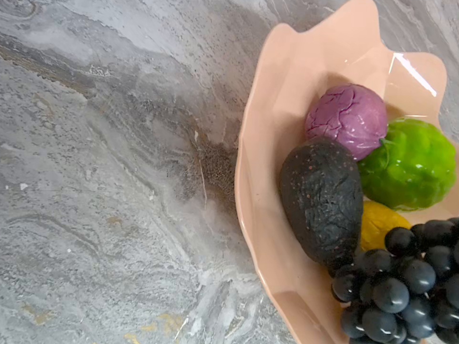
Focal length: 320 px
Question: To put a marker next to the avocado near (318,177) on the side farthest from the bumpy green fruit near (407,171), should it go on the left or right of the avocado in the photo?
Answer: left

Question: Does nudging the avocado on its right side, as the camera sees it, move it farther or closer, relative to the bumpy green fruit near (407,171)?
Answer: farther

Question: Does a leftward nudge carry the yellow fruit near (382,219) toward the centre or away from the centre of the image?
Answer: toward the centre

